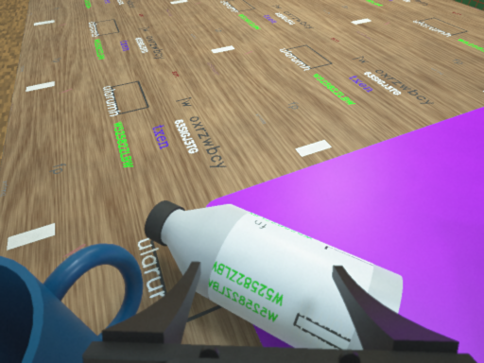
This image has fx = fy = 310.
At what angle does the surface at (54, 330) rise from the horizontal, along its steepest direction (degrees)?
90
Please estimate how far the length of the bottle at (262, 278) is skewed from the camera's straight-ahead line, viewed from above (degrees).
59
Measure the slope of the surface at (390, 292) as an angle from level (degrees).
9
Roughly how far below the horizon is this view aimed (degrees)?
46
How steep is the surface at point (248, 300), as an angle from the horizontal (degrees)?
62
